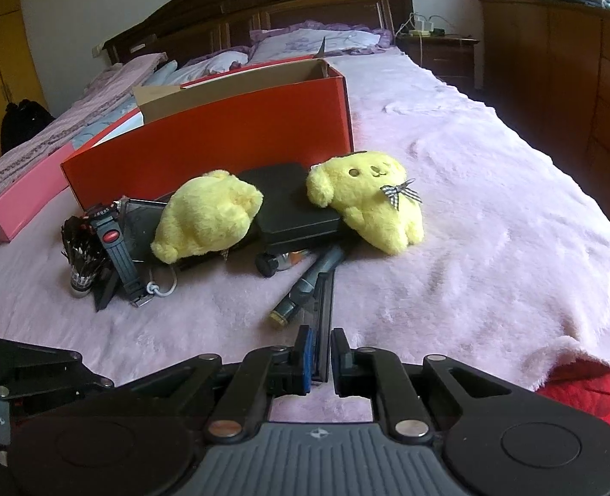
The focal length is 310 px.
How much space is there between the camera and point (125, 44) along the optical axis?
170.9cm

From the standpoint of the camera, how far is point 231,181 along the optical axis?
23.8 centimetres

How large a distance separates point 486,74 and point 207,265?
6.933ft

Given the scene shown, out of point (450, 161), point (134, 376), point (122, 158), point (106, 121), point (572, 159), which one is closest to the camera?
point (134, 376)

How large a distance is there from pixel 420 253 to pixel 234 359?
0.526 ft

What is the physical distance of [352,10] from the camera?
147.5 centimetres

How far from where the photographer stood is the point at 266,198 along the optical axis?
10.31 inches

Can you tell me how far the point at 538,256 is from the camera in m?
0.21

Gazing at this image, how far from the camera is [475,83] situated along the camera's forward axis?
1562 mm

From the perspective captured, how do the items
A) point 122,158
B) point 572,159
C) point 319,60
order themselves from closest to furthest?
point 122,158, point 319,60, point 572,159

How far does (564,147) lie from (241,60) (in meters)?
1.66

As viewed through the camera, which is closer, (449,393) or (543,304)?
(449,393)

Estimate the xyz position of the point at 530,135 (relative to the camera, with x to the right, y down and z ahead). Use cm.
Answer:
(114.2, -59.0, 125.4)

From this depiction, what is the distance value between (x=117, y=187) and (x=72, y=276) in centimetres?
11.2

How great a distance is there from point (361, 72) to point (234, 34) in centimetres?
122.4

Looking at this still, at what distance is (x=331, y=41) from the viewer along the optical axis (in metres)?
1.42

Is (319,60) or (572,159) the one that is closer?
(319,60)

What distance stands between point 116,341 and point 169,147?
0.631 feet

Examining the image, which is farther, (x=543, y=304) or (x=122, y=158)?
(x=122, y=158)

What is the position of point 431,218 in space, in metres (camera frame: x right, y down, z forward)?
(0.113, -0.027, 0.269)

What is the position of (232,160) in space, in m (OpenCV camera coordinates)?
(-0.073, -0.088, 0.306)

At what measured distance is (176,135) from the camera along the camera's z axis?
286 mm

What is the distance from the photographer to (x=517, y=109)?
1.33m
